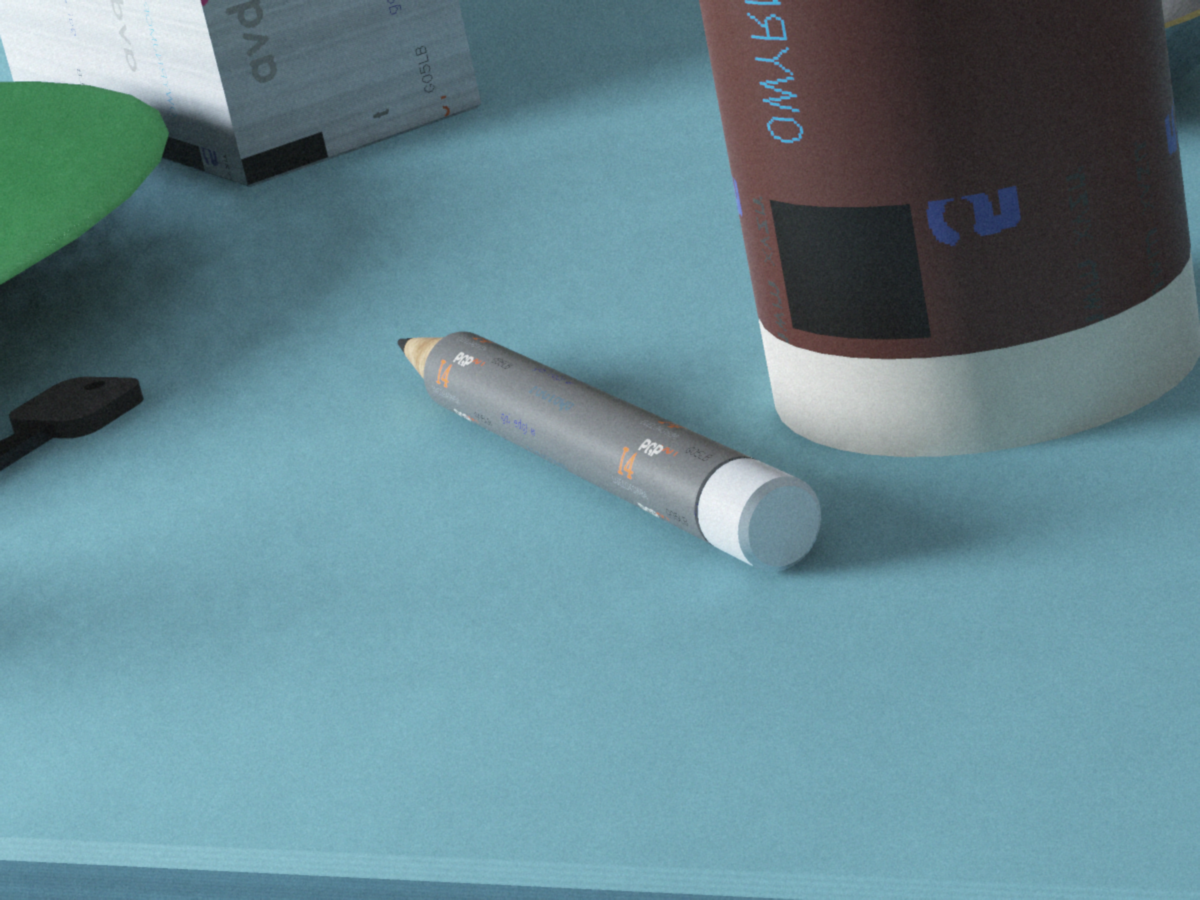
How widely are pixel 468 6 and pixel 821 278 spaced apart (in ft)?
1.203

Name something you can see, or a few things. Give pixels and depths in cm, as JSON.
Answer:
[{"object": "key", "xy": [68, 413], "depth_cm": 45.3}]

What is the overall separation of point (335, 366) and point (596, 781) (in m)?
0.170

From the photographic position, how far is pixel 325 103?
588 mm

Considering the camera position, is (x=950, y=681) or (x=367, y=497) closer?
(x=950, y=681)

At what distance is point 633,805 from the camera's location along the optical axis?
0.297 meters

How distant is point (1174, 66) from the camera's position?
0.482m

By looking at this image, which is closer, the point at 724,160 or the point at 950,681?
the point at 950,681

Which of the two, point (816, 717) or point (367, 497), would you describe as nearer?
point (816, 717)

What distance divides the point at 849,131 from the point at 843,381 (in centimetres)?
3.8

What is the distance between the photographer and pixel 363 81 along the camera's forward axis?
1.942 ft

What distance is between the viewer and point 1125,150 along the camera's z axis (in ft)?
1.183

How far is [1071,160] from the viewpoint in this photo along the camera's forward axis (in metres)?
0.356

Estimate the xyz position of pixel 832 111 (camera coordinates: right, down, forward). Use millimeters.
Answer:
(31, -46, 355)

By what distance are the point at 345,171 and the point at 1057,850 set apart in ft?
1.120

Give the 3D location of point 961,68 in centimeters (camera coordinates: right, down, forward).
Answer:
(4.8, -5.0, 34.8)

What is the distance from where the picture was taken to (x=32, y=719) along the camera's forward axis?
0.350m

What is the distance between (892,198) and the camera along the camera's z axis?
0.357 meters
